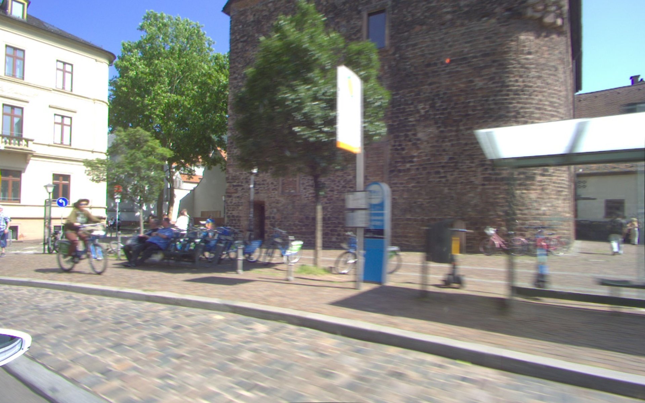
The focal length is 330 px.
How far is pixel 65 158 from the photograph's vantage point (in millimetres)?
23963

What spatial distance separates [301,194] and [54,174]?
1900 centimetres

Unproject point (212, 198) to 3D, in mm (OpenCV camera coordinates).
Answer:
(-17956, -1399, 53585)

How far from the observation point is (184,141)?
38602 mm

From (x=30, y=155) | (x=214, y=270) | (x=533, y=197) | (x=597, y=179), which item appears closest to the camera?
(x=214, y=270)

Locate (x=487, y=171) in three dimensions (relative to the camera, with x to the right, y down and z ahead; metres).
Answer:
(7.05, -1.50, 14.11)

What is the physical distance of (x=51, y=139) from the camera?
76.0 ft

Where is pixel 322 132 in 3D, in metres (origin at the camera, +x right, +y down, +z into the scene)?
(-0.01, -1.62, 7.40)

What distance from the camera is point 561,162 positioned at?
520 cm

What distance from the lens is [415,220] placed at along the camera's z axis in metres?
15.3

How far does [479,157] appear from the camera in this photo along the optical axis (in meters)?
14.3

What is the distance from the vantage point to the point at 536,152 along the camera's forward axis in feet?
17.1

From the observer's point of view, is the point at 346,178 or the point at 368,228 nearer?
the point at 368,228

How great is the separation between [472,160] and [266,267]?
33.6 ft

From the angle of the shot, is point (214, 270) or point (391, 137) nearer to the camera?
point (214, 270)

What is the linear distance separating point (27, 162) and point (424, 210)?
26.0m

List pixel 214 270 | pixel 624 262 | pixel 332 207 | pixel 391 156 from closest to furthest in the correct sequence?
pixel 214 270
pixel 624 262
pixel 391 156
pixel 332 207

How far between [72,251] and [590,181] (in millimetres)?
30806

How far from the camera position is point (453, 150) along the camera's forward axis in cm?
1479

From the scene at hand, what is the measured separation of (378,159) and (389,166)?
2.11 feet

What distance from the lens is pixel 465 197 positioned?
568 inches

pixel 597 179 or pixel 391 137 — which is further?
pixel 597 179

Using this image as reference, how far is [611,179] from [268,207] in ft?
80.3
